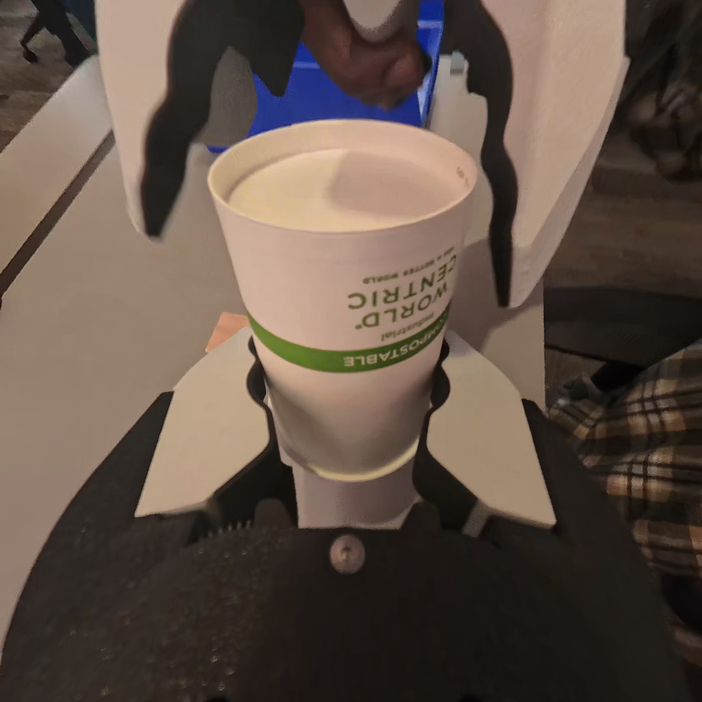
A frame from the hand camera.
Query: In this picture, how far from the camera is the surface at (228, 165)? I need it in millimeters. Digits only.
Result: 76
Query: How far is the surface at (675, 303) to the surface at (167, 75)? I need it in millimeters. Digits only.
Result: 458
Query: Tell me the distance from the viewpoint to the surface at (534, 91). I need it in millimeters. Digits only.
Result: 64
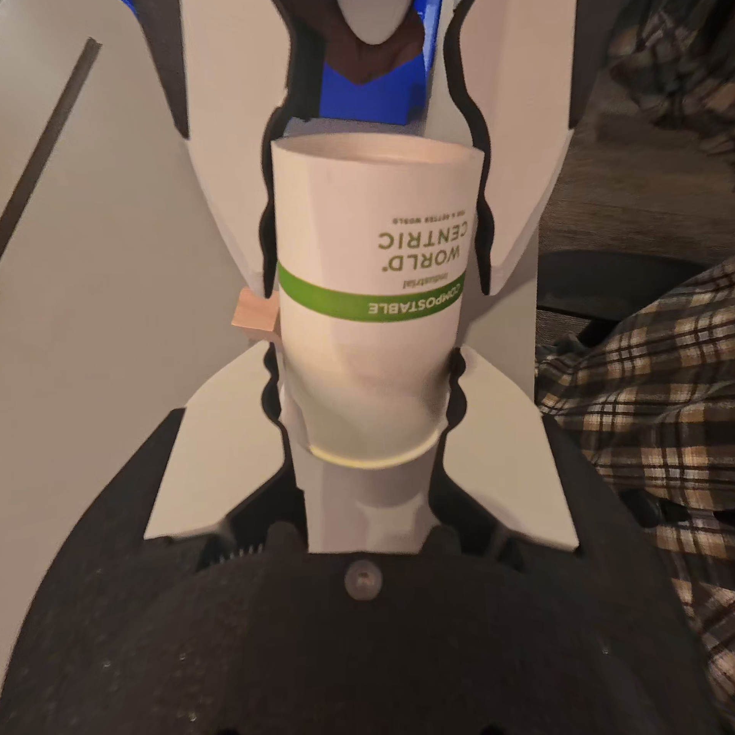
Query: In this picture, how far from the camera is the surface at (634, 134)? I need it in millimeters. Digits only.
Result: 1259
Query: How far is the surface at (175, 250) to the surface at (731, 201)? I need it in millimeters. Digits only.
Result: 1860
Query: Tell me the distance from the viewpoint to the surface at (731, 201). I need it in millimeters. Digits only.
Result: 1172
